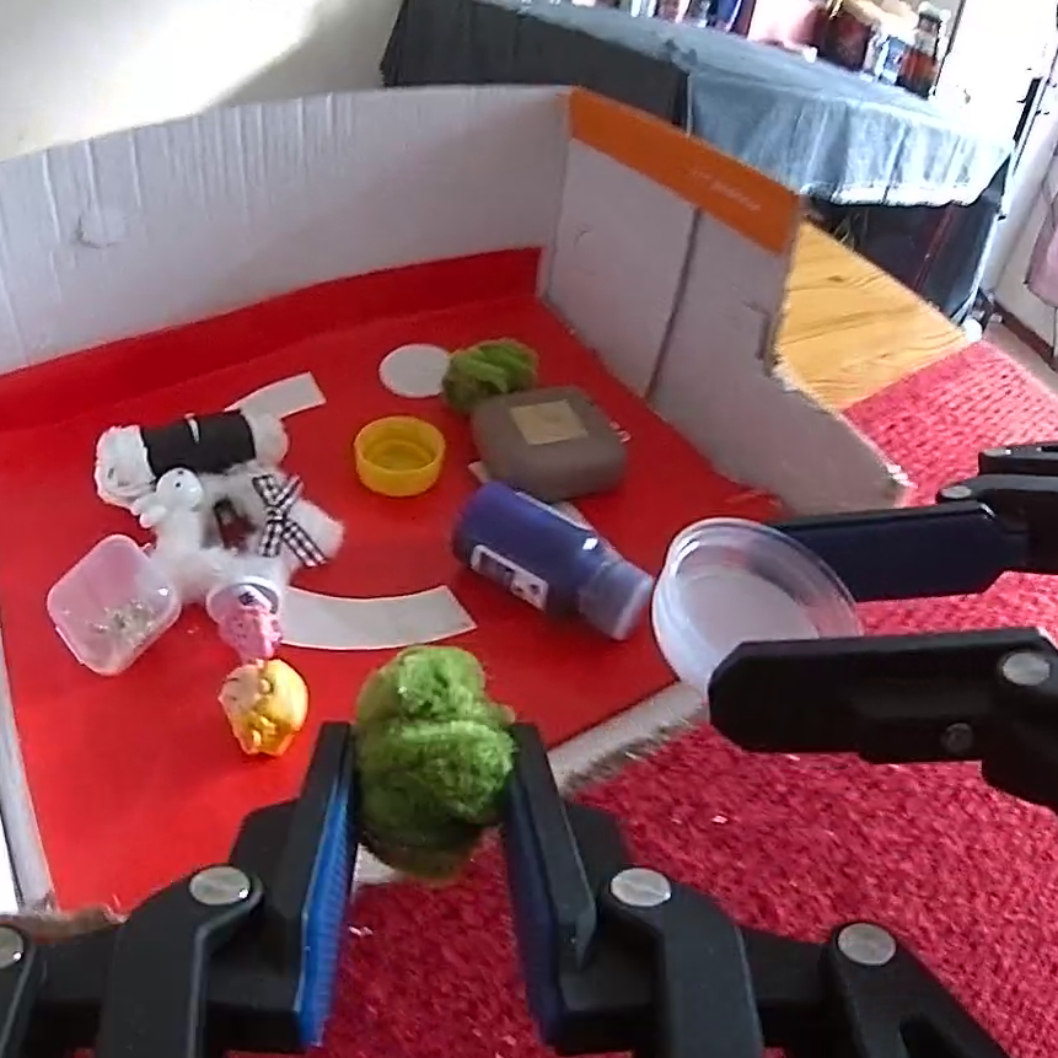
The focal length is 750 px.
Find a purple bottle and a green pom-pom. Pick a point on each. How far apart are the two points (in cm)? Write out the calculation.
Purple bottle: pixel (519, 542), depth ≈ 21.5 cm
Green pom-pom: pixel (484, 370), depth ≈ 27.0 cm
Offset across the image ≈ 6.4 cm
Depth offset = 27.0 - 21.5 = 5.5 cm
Straight-line distance = √(offset across the image² + depth offset²) = √(6.4² + 5.5²) = 8.4 cm
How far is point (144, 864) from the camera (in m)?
0.16
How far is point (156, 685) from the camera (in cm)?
20.0
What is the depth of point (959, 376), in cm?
36.6
